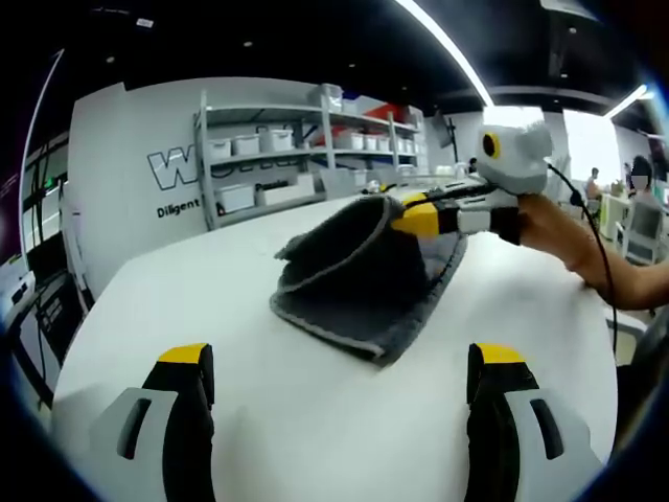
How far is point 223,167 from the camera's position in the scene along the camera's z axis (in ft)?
7.435

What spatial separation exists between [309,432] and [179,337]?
0.190 metres

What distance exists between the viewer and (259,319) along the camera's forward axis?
22.6 cm

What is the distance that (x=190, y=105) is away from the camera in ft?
5.824

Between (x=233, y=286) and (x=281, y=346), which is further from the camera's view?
(x=233, y=286)

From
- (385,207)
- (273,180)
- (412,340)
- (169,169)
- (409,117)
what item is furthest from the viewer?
(409,117)

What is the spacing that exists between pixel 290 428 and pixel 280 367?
59 mm

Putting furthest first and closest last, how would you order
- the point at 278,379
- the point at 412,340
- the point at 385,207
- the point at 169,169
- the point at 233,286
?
the point at 169,169 → the point at 233,286 → the point at 385,207 → the point at 412,340 → the point at 278,379

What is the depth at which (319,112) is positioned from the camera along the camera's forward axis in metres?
2.455

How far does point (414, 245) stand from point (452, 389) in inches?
5.88

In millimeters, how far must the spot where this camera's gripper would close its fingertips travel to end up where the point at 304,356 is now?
63

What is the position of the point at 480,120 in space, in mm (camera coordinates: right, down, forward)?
(3581, -3271, 4067)

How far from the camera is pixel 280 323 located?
21.5 centimetres

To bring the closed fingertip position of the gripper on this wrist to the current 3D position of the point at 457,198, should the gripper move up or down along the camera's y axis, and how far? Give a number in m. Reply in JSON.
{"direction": "up", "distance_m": 0.107}

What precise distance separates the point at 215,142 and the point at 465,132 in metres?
5.664

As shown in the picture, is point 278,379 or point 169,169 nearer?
point 278,379

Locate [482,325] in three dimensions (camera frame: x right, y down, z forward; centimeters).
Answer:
(13.2, 7.0, 16.4)

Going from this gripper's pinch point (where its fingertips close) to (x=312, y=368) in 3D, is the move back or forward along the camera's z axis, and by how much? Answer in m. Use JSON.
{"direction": "forward", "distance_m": 0.030}

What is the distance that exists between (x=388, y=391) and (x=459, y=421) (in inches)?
2.14

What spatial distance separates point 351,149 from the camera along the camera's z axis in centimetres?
293.8

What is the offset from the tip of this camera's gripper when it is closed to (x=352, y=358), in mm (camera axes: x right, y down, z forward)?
(13, 35, 37)

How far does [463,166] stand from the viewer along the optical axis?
3.498 feet

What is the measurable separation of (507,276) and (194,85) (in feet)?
10.630

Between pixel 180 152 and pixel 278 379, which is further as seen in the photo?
pixel 180 152

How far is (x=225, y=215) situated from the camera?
197.7cm

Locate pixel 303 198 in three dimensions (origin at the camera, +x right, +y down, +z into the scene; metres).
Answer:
(-0.425, -0.620, 2.595)

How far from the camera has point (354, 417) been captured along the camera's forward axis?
108 mm
